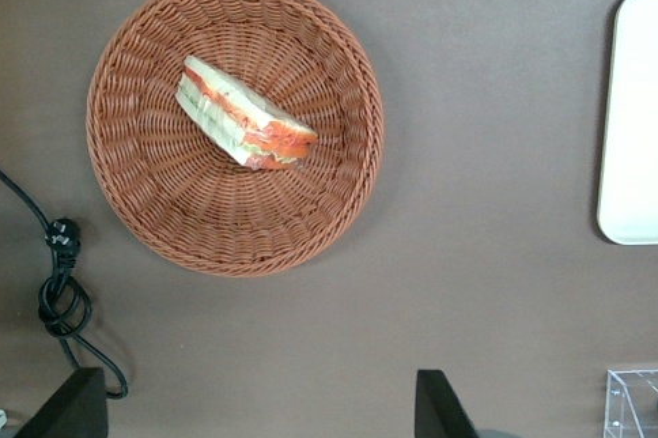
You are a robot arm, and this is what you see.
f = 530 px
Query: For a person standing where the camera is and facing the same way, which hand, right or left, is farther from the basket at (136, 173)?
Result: right
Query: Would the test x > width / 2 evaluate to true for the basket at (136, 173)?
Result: no
